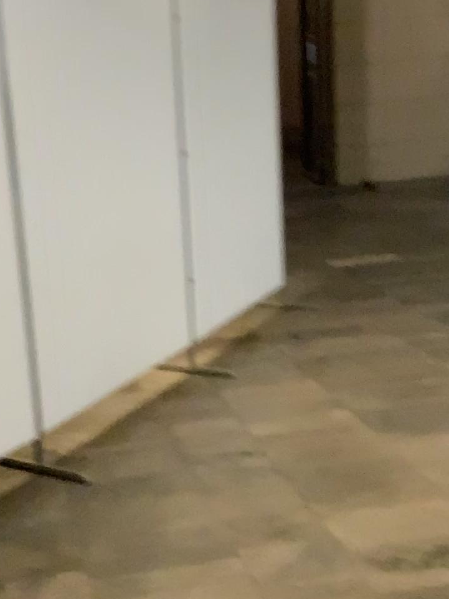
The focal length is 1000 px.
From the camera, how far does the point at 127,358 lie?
14.1ft

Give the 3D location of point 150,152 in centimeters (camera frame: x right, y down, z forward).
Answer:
(-32, -64, 432)

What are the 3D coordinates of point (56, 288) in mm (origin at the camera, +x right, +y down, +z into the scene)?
(-634, -42, 3756)

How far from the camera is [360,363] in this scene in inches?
185

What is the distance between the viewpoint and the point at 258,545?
10.2 feet

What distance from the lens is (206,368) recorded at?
478 centimetres

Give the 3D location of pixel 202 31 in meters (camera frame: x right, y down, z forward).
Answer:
(-0.11, -1.27, 4.71)

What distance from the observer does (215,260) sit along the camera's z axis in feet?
16.3

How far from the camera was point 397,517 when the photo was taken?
325cm

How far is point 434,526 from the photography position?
3185 mm

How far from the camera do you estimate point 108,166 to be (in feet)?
13.2

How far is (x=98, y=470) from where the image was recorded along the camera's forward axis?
3.73 m
